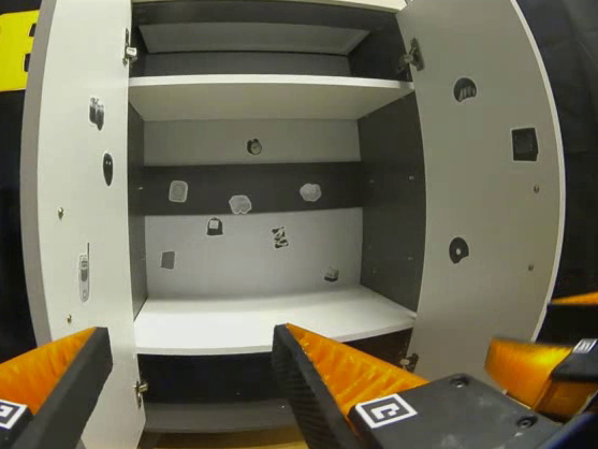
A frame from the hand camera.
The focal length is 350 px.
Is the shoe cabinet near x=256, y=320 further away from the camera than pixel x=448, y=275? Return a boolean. true
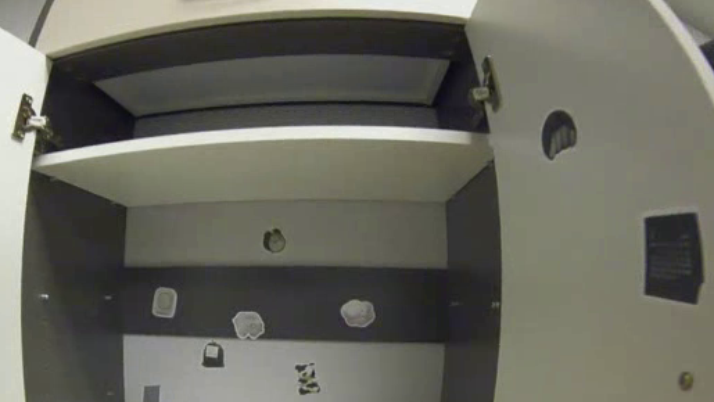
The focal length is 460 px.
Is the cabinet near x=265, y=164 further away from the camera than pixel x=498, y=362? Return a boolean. true
